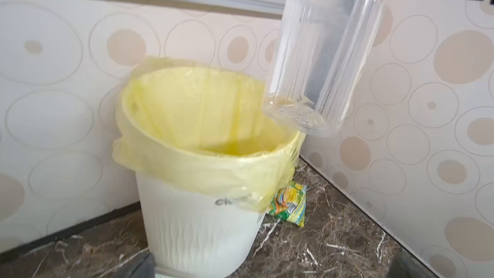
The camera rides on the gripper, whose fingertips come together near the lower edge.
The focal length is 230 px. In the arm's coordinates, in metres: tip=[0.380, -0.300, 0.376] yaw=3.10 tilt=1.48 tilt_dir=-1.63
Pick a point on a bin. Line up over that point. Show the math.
Bin: at (193, 231)
Where the gripper would land: below the picture
Offset right in the picture ≈ -0.056 m
Offset up in the picture ≈ 0.161 m
Picture right, in the arm's axes = (cos(yaw), sin(yaw)) = (cos(3.10), sin(3.10)) = (-0.999, 0.042)
Picture up, in the arm's axes = (-sin(yaw), cos(yaw)) = (-0.042, -0.999)
Move = offset right * picture right + offset up * picture up = -0.056 * (-0.999, 0.042) + 0.161 * (-0.042, -0.999) = (0.049, -0.163) m
New position = tip + move = (0.380, -0.300) + (0.049, -0.163) = (0.429, -0.463) m
Length of the move = sqrt(0.049^2 + (-0.163)^2) = 0.170 m
Lined up before the move (within 0.02 m)? 0.170 >= 0.02, so no
